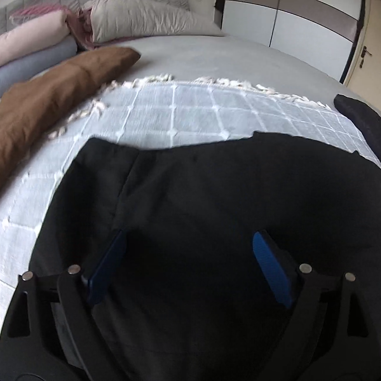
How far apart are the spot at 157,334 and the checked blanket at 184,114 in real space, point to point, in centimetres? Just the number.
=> 25.1
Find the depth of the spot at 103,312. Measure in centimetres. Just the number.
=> 8.7
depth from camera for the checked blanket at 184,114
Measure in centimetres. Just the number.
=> 24.0
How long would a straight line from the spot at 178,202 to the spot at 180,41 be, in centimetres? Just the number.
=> 93.3
